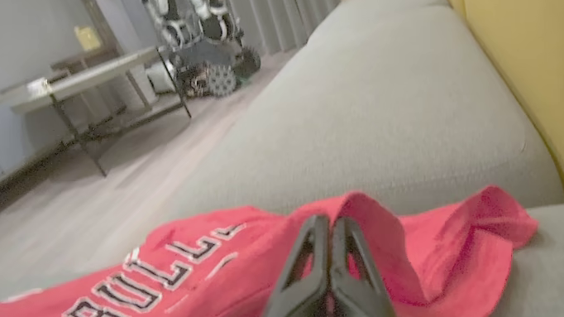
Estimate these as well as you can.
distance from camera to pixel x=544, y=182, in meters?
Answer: Approximately 0.451 meters.
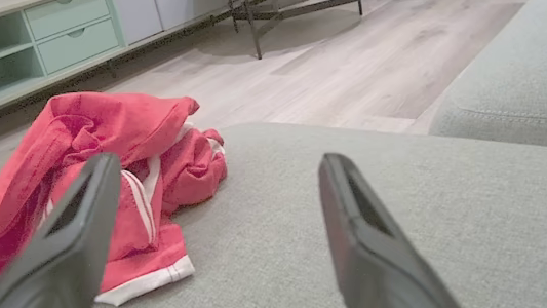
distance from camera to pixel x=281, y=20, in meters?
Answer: Approximately 2.864 meters.
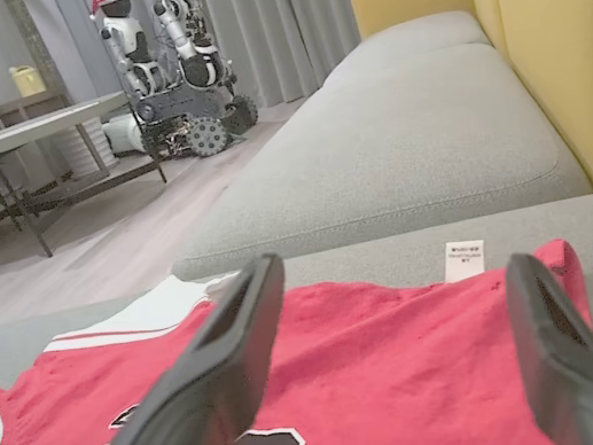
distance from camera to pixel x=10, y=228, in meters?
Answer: Approximately 2.937 meters.
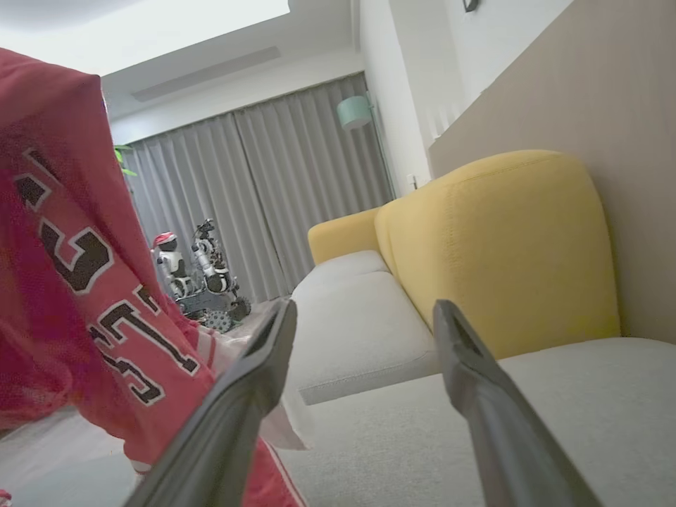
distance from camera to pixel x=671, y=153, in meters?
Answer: Approximately 0.446 meters.
